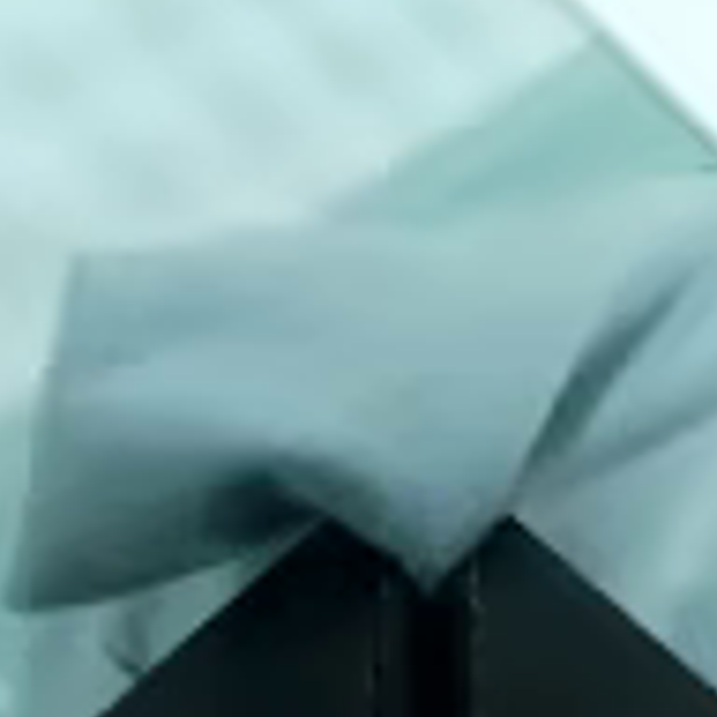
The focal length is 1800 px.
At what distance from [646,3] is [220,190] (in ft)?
1.13

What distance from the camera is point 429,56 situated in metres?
0.95

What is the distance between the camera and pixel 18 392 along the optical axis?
0.73 metres

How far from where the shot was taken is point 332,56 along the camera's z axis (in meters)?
0.92

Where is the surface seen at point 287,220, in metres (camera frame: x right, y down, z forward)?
(-0.033, -0.065, 0.846)

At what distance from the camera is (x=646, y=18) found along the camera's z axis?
3.431 feet

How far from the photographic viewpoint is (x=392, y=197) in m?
0.88

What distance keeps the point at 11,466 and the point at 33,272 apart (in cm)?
9.8

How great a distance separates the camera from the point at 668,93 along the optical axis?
101.8 cm

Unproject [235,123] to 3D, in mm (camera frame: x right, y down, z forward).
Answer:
(-59, -114, 867)

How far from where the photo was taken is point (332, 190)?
0.87 m

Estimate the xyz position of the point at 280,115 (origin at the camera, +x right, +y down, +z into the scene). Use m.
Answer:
(-0.039, -0.120, 0.882)

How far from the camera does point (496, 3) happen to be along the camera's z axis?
99.7 cm

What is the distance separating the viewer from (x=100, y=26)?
86.5 centimetres
